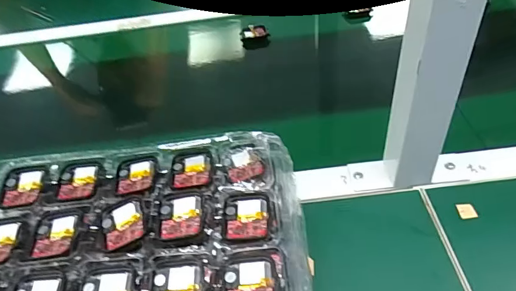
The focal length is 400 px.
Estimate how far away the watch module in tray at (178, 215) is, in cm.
31.3
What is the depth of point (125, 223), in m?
0.310
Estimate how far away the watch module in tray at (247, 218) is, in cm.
31.2
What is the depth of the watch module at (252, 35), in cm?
68.9
